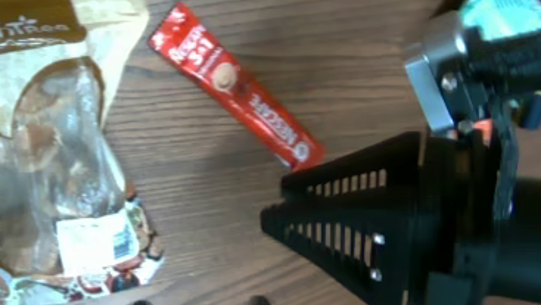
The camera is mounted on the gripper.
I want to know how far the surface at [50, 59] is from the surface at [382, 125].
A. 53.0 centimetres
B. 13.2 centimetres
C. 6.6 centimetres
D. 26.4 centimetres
D
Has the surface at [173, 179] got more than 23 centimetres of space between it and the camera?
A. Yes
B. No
A
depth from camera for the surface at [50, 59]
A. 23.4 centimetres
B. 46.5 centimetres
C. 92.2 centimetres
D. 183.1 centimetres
A
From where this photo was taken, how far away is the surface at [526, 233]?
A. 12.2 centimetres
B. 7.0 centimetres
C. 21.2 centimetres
C
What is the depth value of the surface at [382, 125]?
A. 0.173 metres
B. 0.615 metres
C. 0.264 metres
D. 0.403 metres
D
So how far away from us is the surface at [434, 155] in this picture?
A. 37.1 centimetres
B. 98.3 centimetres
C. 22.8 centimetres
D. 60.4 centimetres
C
